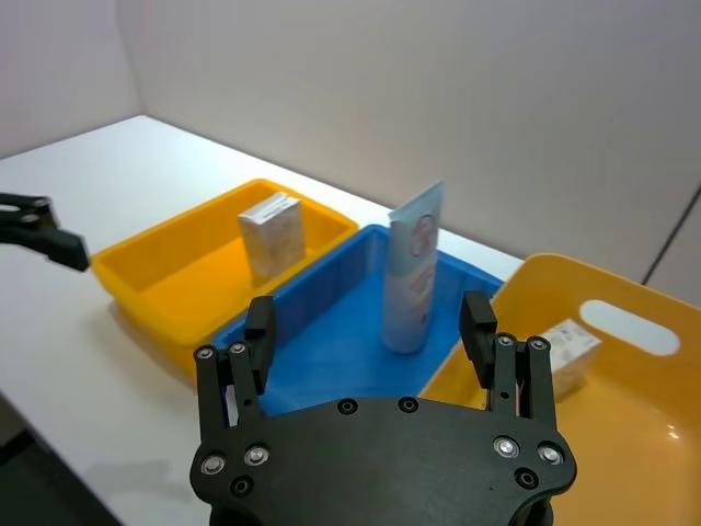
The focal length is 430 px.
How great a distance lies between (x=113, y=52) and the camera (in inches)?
33.99

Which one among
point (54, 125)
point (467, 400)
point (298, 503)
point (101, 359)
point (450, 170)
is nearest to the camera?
point (298, 503)

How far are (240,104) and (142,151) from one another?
218 mm

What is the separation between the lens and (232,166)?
30.50 inches

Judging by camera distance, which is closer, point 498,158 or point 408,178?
point 498,158

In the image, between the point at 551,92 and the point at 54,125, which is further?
the point at 54,125

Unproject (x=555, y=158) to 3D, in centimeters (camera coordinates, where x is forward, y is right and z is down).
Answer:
(49.0, 23.3, -11.7)

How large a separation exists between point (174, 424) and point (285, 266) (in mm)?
196

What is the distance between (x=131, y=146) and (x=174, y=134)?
8.8 centimetres

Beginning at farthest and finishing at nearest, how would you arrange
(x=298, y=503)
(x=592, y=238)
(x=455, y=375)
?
(x=592, y=238) > (x=455, y=375) > (x=298, y=503)

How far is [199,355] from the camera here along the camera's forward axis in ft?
0.499

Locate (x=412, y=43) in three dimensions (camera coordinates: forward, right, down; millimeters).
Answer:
(510, 71, -260)

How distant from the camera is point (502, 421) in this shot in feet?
0.371

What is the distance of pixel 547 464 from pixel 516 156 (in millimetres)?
472

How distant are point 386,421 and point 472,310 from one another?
2.74 inches

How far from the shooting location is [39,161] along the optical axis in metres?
0.762

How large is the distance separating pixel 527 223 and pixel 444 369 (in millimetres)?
332

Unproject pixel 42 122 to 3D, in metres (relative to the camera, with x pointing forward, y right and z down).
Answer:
(0.815, -0.594, -0.265)

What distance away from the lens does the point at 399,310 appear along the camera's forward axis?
397 millimetres

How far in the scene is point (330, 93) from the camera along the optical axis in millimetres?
625

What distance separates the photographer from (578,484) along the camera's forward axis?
13.78 inches

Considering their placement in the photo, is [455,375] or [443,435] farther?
[455,375]

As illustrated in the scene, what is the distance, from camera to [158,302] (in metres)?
0.503
